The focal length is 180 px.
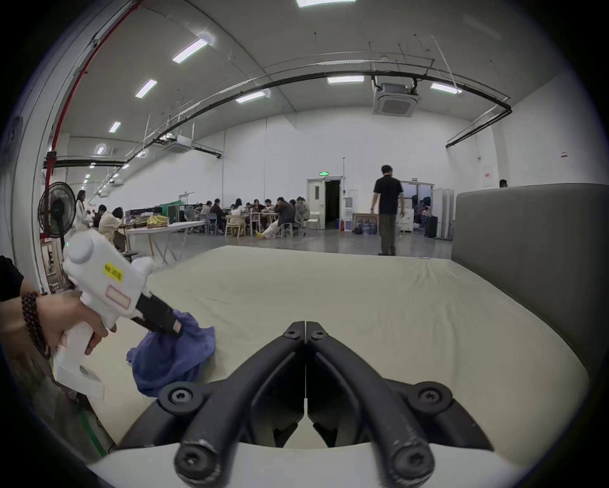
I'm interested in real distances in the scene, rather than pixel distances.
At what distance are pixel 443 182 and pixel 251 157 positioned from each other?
8.393 metres

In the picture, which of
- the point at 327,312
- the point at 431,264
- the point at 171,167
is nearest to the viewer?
the point at 327,312

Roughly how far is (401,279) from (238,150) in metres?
9.077

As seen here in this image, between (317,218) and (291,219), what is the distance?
2.342m

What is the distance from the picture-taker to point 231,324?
0.479m

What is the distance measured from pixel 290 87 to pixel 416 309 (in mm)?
7231

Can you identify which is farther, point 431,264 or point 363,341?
point 431,264

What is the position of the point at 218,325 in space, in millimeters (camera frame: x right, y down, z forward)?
(-256, 241, 464)

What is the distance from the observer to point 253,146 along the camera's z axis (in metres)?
7.403

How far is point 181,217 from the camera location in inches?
275.48

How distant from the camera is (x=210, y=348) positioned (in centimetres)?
33.3

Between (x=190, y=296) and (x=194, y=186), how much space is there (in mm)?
10536

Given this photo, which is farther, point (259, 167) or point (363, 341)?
point (259, 167)

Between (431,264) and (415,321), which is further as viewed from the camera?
(431,264)

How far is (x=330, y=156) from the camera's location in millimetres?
6632

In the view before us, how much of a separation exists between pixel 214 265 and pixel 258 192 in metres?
7.312

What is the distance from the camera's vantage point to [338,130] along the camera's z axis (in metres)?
6.303

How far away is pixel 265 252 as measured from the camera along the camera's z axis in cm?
139.0

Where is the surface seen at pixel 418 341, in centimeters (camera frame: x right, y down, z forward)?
(30.5, 26.1, 37.4)

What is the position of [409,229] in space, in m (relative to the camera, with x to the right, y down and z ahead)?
(4.373, -0.594, 6.679)

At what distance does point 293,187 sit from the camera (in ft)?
23.920

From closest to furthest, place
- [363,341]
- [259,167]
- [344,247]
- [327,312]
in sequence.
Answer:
[363,341] → [327,312] → [344,247] → [259,167]

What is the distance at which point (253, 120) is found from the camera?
23.323 ft
